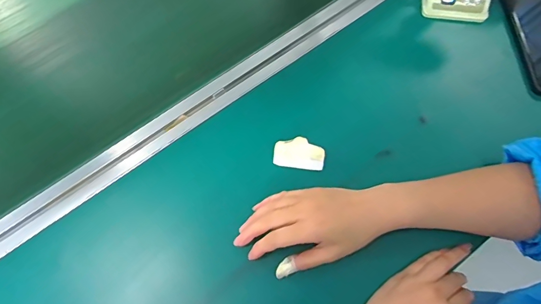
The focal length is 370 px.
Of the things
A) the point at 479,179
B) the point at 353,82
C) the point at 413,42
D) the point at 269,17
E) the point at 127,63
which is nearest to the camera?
the point at 479,179

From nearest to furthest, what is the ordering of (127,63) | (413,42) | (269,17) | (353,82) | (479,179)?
(479,179), (413,42), (353,82), (269,17), (127,63)

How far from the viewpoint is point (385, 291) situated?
1.138 feet

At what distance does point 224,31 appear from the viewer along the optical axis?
42.86 inches

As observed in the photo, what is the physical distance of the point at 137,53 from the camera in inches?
45.26

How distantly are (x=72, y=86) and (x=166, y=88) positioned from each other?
289 millimetres

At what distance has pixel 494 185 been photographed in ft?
1.141

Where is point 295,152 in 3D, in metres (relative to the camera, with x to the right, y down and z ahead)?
(0.029, 0.000, 0.422)

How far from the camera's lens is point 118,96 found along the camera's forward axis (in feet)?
4.002

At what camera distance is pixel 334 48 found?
0.574 meters

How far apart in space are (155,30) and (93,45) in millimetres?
201

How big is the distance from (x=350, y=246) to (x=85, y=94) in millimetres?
1109

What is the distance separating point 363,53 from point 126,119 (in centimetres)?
94.8

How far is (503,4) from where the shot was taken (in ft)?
1.592

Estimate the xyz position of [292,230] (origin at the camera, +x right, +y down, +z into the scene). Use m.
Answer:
(0.021, 0.076, 0.354)

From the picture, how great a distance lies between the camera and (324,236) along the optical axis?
35.1cm

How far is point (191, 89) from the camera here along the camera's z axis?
1218 millimetres

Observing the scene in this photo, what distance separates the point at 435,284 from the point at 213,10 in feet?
3.083

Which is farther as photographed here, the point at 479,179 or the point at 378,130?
the point at 378,130

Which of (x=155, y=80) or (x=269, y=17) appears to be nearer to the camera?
(x=269, y=17)

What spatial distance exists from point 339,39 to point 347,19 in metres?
0.033

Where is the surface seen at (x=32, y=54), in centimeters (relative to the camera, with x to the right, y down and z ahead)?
(-69.3, -28.4, 107.0)

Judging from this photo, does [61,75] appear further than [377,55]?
Yes
